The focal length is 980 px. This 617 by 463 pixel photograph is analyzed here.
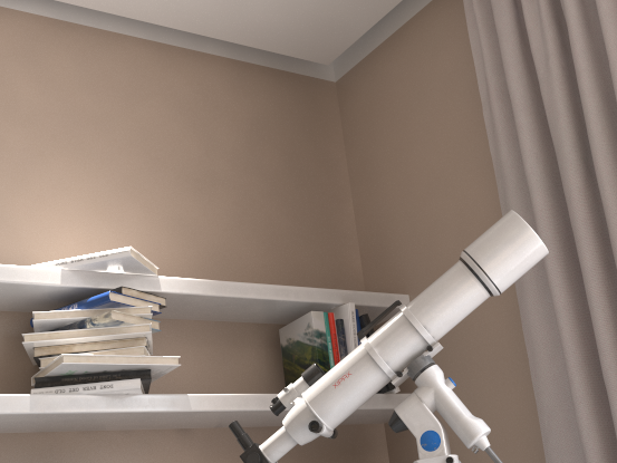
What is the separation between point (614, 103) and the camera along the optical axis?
7.94ft

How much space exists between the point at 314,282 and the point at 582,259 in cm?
114

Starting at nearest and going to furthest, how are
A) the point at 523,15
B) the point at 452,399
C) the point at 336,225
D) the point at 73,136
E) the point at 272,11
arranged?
the point at 452,399, the point at 523,15, the point at 73,136, the point at 272,11, the point at 336,225

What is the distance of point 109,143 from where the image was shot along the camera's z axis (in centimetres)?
306

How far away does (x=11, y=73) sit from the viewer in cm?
297

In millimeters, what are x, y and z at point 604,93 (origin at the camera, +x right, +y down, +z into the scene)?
(743, -348, 2418)

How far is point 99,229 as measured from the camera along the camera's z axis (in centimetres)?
294

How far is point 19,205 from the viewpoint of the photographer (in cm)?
283

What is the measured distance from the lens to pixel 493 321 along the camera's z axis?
2.83m

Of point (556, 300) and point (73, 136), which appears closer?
point (556, 300)

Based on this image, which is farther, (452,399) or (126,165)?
(126,165)

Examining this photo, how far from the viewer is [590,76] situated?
95.2 inches

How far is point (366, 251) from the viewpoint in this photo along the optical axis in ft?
11.2

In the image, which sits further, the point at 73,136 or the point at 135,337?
the point at 73,136

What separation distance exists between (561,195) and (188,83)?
4.47 feet

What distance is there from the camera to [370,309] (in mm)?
3119

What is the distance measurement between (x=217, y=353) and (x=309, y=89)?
1104 mm

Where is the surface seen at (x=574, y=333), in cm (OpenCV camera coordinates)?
(66, 25, 238)

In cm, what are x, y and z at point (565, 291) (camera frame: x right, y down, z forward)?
(64, 15, 242)

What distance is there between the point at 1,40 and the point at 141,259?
0.87m

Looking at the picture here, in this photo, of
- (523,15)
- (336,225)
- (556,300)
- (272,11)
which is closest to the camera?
(556,300)

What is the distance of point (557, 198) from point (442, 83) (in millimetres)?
752

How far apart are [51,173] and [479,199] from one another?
1.26m
